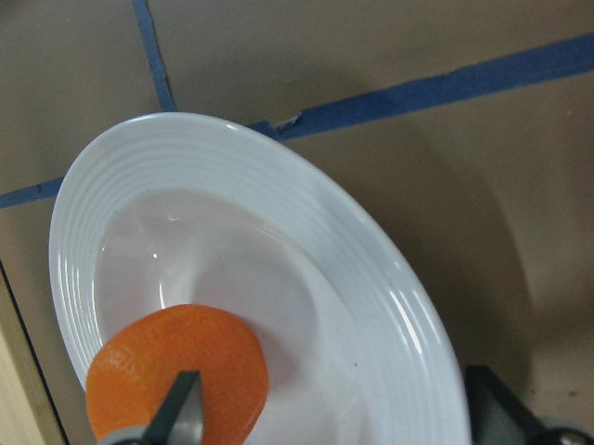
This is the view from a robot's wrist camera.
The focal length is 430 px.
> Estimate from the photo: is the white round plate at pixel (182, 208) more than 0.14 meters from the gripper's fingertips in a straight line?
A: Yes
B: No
B
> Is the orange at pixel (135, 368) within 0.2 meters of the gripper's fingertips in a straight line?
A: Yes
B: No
A
